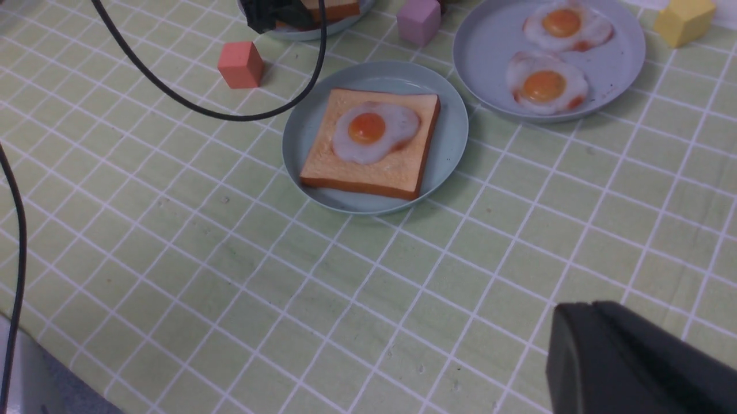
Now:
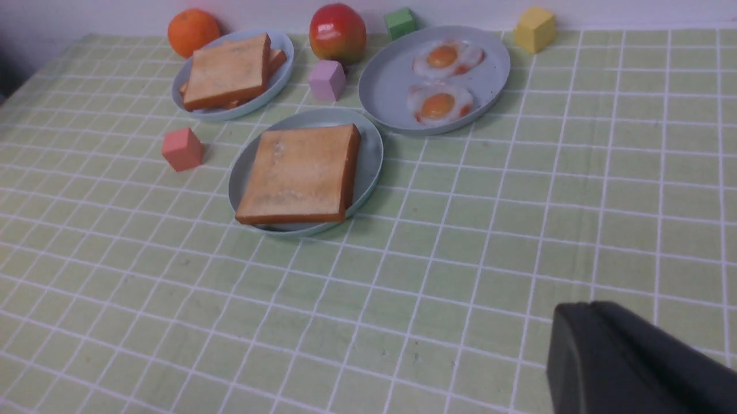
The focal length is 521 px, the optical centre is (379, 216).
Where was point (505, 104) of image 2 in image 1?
[624, 105]
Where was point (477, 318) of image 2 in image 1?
[532, 361]
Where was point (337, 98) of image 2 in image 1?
[426, 43]
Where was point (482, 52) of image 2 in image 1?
[612, 29]
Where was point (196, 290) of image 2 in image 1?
[232, 236]
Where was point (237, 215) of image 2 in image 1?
[293, 170]
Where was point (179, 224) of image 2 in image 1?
[225, 152]
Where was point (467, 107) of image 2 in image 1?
[579, 98]
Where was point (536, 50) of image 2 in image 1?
[678, 45]
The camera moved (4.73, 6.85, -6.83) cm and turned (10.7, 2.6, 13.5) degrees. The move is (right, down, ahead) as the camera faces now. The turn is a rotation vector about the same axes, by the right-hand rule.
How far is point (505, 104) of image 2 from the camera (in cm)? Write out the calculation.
Same point in image 1: (624, 105)
Lens distortion: small
Corrected for the turn = (624, 105) rotated by (-10.7, -2.6, -13.5) degrees = (569, 156)
Disparity in x = 569 - 505 = 64 px
Pixels from centre = 569 - 379 = 190 px
Depth = (focal length * move right - pixels from centre * move ahead) / disparity = (521 * 4.73 - 190 * (-6.83)) / 64 = (2464.33 - (-1297.7)) / 64 = 3762.03 / 64 = 58.8 cm
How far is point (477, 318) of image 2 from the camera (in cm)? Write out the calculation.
Same point in image 1: (532, 361)
Lens distortion: small
Corrected for the turn = (532, 361) rotated by (-10.7, -2.6, -13.5) degrees = (559, 429)
Disparity in y = 429 - 318 = 111 px
Pixels from centre = 429 - 216 = 213 px
Depth = (focal length * move down - pixels from centre * move ahead) / disparity = (521 * 6.85 - 213 * (-6.83)) / 111 = (3568.85 - (-1454.79)) / 111 = 5023.64 / 111 = 45.3 cm
